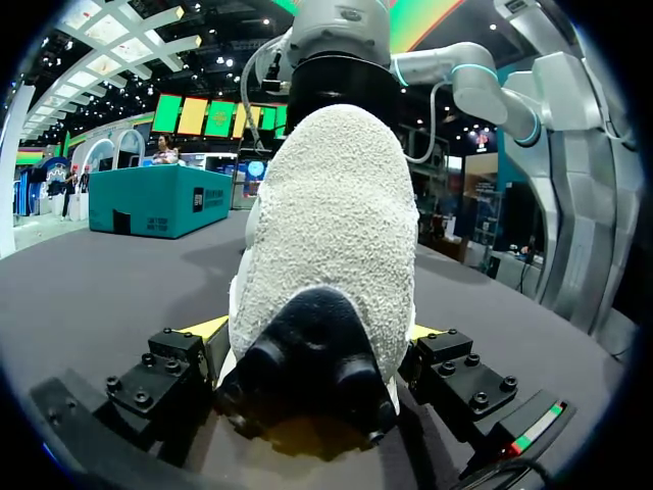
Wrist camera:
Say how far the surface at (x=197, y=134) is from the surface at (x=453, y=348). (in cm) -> 645 centimeters
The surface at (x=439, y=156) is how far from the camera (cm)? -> 246 centimeters
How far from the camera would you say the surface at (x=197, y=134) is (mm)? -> 4638 millimeters
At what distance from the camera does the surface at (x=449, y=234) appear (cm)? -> 326 centimeters
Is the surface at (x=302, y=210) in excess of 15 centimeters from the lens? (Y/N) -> N
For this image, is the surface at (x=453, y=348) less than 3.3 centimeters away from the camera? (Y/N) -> N
